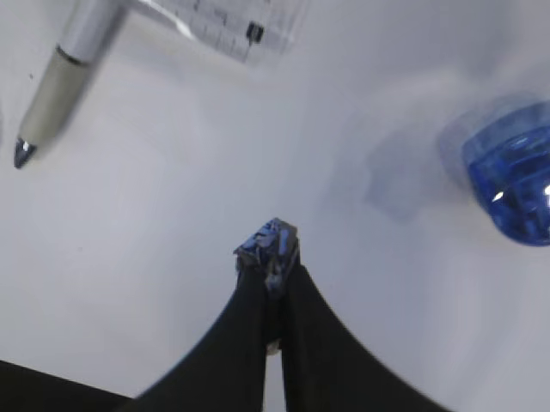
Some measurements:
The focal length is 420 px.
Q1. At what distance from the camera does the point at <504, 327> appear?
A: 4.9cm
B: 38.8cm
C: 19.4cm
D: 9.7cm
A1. C

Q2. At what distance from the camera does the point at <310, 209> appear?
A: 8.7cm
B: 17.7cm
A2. B

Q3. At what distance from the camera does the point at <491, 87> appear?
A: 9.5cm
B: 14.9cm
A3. B

